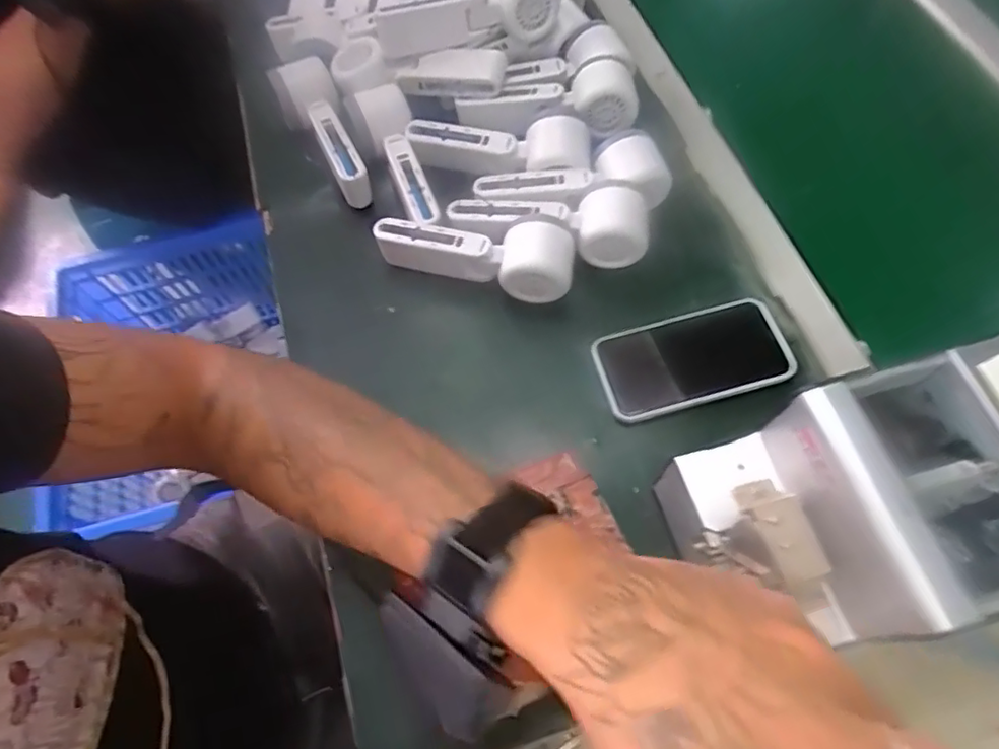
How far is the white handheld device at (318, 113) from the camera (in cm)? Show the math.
Edges: (297, 60), (354, 208)
True span ≈ 14.8 cm
Span in the image = √((354 - 297)² + (208 - 60)²) = 159 px
Focal length ≈ 590 px
Distance from the camera = focal length × true span / span in the image = 590 × 14.8 / 159 = 54.9 cm
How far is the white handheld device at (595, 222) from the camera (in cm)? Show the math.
Edges: (451, 224), (648, 224)
True span ≈ 16.7 cm
Span in the image = 648 - 451 = 197 px
Distance from the camera = focal length × true span / span in the image = 590 × 16.7 / 197 = 50.0 cm
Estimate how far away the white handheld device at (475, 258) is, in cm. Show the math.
Edges: (379, 250), (574, 254)
True span ≈ 16.3 cm
Span in the image = √((574 - 379)² + (254 - 250)²) = 195 px
Distance from the camera = focal length × true span / span in the image = 590 × 16.3 / 195 = 49.3 cm
